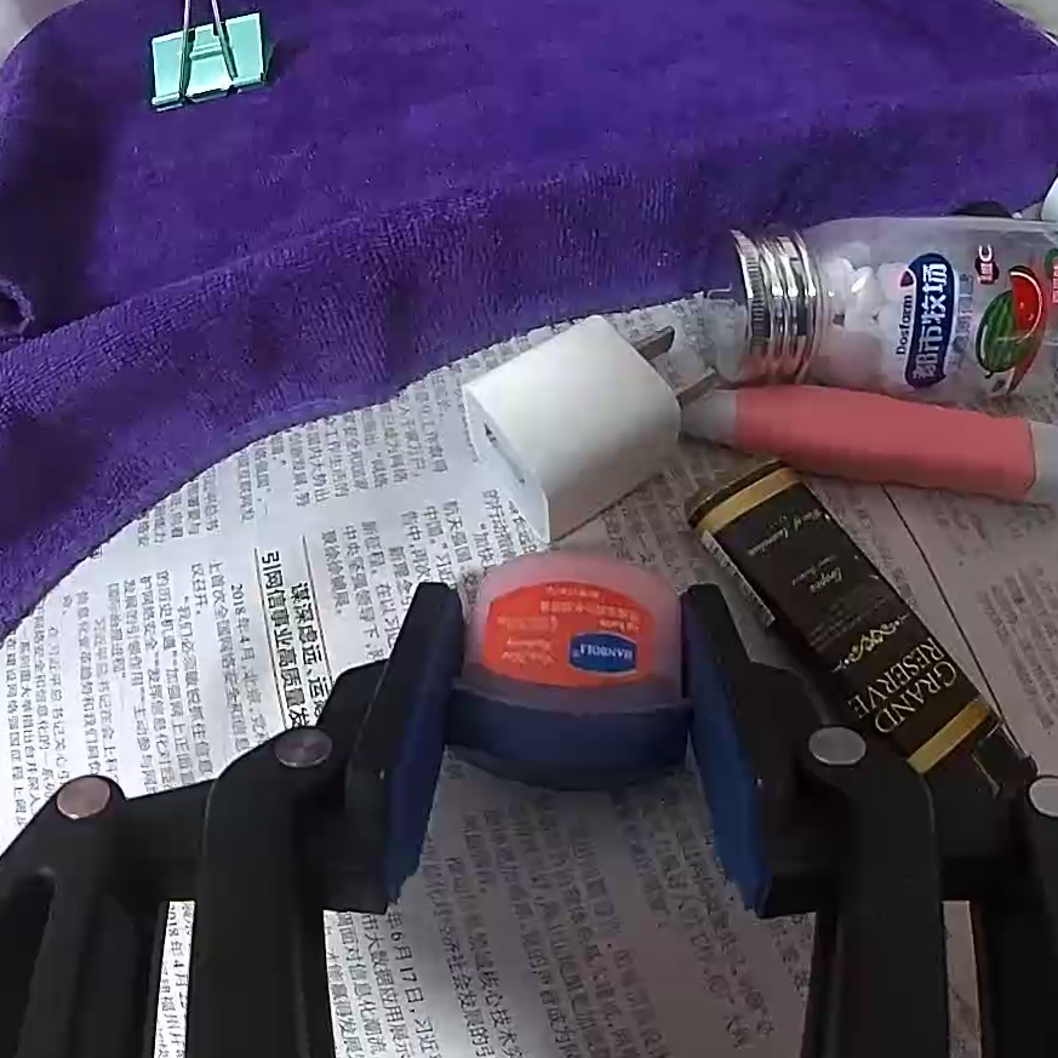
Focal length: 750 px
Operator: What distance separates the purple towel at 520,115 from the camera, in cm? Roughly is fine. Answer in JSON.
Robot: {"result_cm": 20}
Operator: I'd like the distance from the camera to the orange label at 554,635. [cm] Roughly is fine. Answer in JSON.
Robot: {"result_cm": 10}
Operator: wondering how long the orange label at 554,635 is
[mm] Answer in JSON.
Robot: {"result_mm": 24}
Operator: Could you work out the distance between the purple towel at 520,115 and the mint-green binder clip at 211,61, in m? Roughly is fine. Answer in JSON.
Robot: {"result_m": 0.11}
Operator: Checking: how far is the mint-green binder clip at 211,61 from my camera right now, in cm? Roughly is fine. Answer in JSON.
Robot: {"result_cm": 21}
